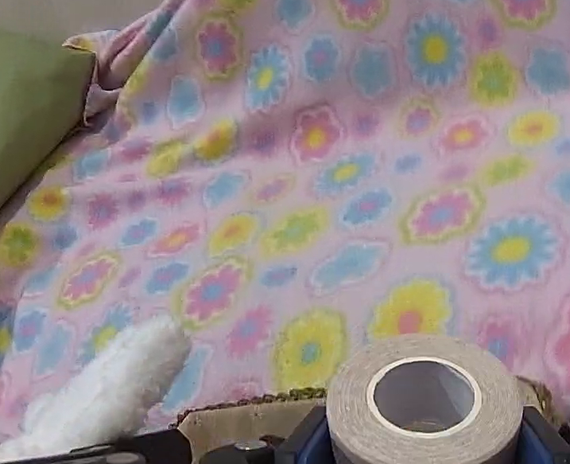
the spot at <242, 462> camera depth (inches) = 3.7
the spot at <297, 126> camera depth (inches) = 25.0
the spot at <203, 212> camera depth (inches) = 24.2
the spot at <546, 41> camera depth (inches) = 20.3
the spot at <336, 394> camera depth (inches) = 4.9
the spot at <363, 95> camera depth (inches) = 23.9
